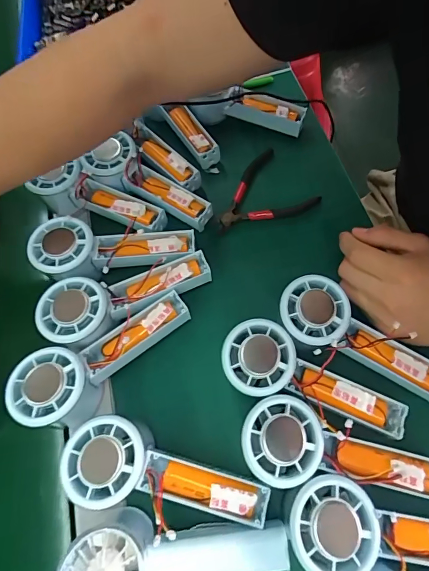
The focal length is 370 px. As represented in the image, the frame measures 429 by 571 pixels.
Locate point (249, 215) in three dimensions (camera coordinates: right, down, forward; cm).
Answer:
(4.0, -7.8, 39.9)

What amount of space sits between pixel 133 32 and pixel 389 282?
26.9cm

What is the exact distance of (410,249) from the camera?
0.301m

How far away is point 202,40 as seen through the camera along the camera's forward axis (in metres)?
0.241

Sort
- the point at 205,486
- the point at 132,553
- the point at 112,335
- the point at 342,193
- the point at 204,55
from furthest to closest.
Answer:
1. the point at 342,193
2. the point at 112,335
3. the point at 205,486
4. the point at 132,553
5. the point at 204,55

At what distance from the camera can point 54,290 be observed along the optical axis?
34.4 centimetres

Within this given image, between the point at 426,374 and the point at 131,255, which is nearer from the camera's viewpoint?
the point at 426,374

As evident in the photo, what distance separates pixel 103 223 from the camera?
431 millimetres

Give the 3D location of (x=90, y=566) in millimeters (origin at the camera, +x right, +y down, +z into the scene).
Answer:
(-78, 179, 282)

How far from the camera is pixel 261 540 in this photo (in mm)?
286

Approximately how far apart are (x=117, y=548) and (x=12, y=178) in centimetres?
28.0

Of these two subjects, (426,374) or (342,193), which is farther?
(342,193)

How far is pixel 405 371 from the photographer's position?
0.304 m

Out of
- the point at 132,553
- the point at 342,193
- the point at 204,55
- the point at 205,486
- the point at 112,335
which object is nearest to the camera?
the point at 204,55

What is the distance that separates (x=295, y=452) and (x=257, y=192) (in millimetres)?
256

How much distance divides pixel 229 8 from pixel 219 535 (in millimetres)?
359

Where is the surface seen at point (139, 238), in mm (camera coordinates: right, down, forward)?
(-73, -50, 377)

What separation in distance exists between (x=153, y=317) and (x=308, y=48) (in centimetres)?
25.9

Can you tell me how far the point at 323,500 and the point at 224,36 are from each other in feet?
1.041

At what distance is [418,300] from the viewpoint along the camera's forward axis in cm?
28.7

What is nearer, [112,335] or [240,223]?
[112,335]

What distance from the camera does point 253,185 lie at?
0.412 meters

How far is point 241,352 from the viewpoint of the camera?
0.986 ft
